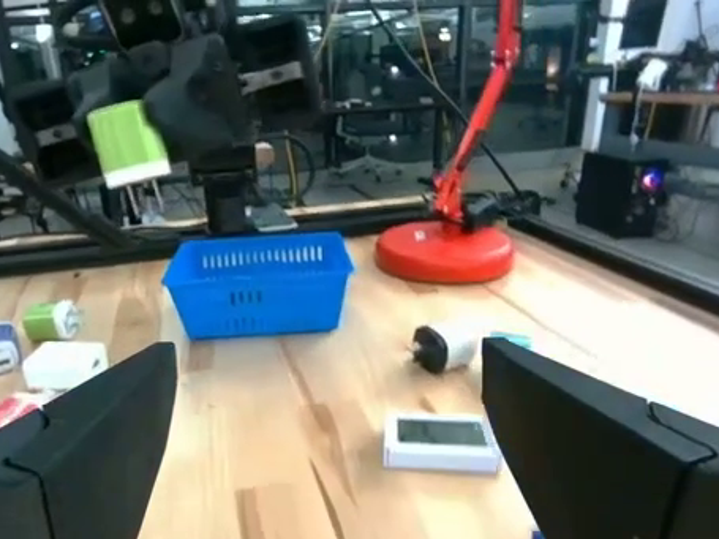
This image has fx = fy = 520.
Which of the gripper's sides, left or right, faces the green plug-in cube at pixel (130, 149) from the wrist camera's view? Answer: left
To push the green plug-in cube at pixel (130, 149) out of the shot without it ever being centred, should the camera turn left or right? Answer: right
